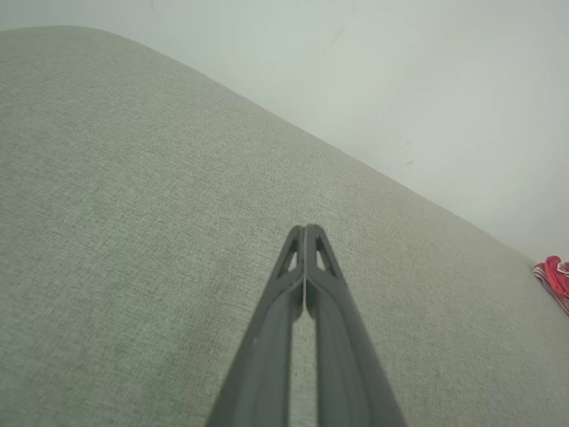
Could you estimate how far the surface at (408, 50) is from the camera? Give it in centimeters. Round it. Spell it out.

fifty-one centimetres

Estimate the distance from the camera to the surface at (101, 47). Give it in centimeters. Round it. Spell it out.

thirty-five centimetres

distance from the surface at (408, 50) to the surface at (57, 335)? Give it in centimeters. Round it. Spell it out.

sixty-two centimetres

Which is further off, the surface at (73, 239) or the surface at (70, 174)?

the surface at (70, 174)

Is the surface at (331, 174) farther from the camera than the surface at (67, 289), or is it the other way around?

the surface at (331, 174)

